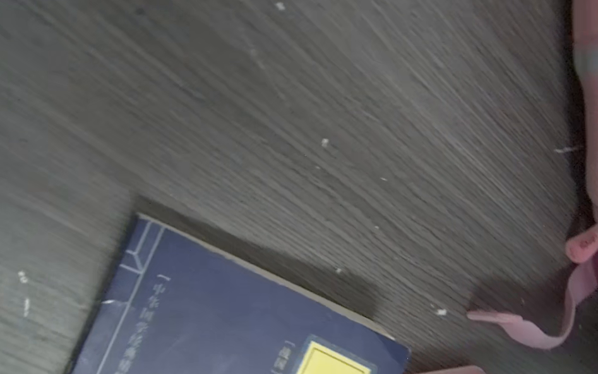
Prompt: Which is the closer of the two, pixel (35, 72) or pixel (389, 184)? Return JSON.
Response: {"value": "pixel (35, 72)"}

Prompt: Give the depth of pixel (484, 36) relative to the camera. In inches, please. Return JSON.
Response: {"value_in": 9.0}

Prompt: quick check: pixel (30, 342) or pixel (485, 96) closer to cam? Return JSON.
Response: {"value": "pixel (30, 342)"}

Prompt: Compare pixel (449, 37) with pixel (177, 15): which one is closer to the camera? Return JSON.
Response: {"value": "pixel (177, 15)"}

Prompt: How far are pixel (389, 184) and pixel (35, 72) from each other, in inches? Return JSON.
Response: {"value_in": 6.1}

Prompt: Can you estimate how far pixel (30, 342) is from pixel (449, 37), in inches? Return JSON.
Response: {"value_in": 8.7}

